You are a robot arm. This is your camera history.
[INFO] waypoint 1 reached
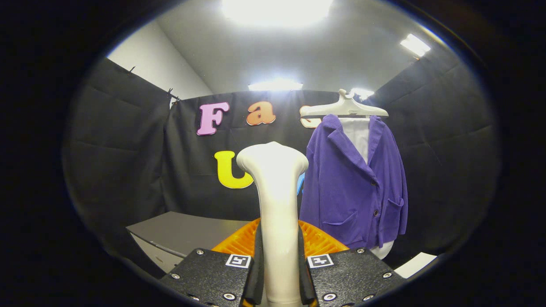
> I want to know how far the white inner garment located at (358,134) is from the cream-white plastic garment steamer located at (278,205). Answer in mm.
I'd say 471 mm.
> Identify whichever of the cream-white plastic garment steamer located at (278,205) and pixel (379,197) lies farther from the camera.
Pixel (379,197), it's more distant.
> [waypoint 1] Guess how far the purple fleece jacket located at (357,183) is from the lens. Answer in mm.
About 392 mm from the camera.
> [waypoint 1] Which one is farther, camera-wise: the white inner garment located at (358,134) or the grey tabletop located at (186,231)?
My answer is the white inner garment.
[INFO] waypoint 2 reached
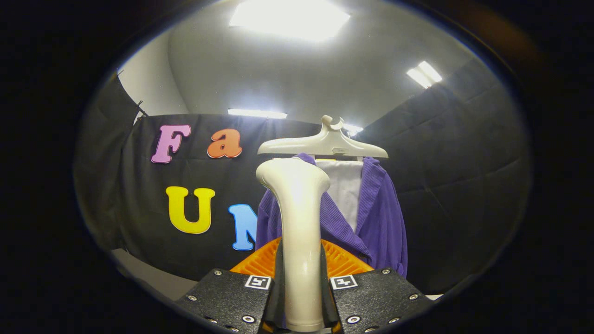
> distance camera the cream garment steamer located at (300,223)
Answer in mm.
115 mm or so.
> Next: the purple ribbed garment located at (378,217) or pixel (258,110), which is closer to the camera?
The purple ribbed garment located at (378,217) is nearer the lens.
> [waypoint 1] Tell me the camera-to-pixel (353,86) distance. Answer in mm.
Depth: 2353 mm.
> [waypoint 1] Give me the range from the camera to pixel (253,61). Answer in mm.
Approximately 1776 mm.
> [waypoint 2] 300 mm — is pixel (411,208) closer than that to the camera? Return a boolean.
false
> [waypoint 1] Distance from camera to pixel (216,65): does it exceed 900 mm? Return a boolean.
true
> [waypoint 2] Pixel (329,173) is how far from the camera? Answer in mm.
Roughly 346 mm.
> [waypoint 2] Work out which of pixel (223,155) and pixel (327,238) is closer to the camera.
The closer one is pixel (327,238).
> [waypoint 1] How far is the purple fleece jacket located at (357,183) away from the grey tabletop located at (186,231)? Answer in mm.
Approximately 583 mm.
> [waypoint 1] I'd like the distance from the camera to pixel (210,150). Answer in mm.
That's 974 mm.
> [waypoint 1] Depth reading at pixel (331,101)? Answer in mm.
The camera is 1170 mm from pixel (331,101).
